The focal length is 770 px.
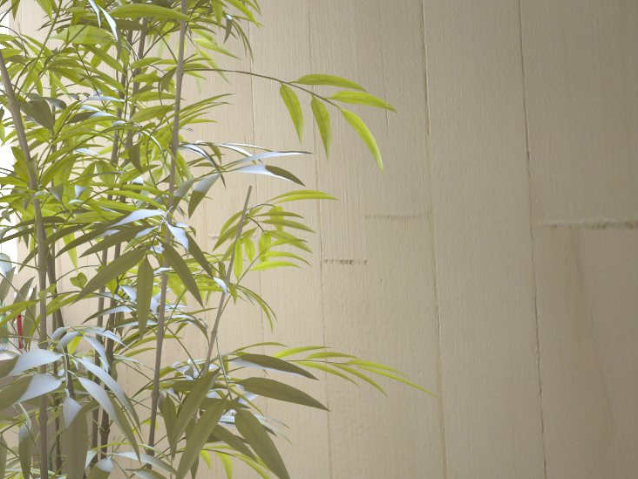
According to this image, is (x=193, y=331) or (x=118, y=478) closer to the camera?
(x=193, y=331)

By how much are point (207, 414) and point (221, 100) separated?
3.18 feet

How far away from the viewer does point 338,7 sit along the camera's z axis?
4.65ft

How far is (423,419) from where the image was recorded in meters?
1.34

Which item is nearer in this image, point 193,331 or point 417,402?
point 417,402

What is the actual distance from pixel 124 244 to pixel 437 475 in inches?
41.0

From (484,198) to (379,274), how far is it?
254 mm

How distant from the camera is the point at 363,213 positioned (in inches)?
55.3

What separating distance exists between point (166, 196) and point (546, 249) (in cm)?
56

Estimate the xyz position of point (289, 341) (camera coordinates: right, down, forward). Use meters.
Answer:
(-0.06, 0.20, 1.56)

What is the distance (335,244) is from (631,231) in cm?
55

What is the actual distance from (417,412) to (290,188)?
19.4 inches

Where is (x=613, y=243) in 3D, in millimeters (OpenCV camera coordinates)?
(404, 5, 1088)

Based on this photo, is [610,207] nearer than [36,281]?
Yes

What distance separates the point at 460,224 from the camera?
1260 mm

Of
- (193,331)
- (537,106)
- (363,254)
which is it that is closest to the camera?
(537,106)

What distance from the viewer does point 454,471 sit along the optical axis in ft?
4.26

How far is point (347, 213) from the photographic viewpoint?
1432 millimetres

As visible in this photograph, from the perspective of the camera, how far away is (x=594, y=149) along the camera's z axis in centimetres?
110

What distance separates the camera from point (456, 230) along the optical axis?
1.27m

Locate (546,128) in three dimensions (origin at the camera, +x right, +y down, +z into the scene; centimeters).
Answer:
(33, -16, 115)

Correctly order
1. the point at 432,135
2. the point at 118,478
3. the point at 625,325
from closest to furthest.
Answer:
the point at 625,325 → the point at 432,135 → the point at 118,478

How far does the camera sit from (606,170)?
3.57 feet
